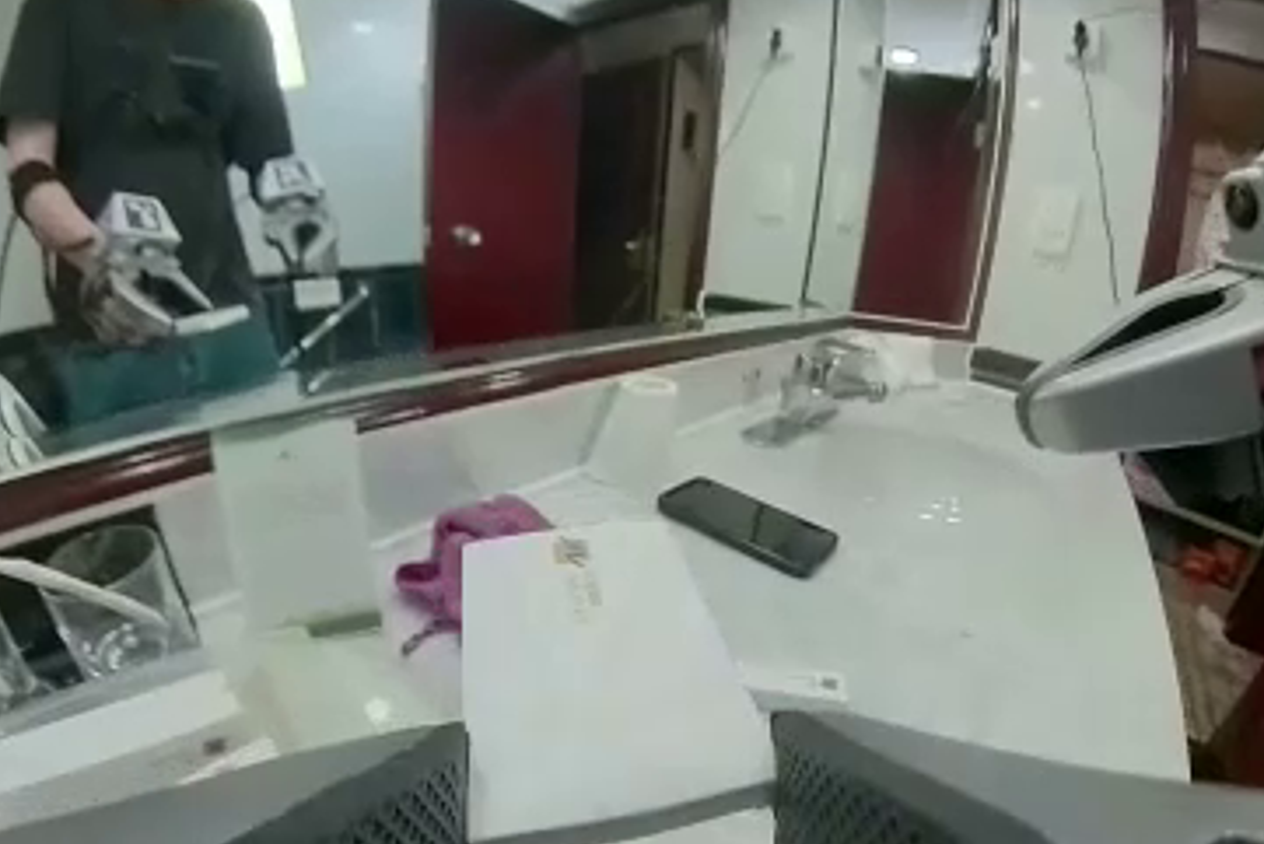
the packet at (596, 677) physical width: 2.5 inches.
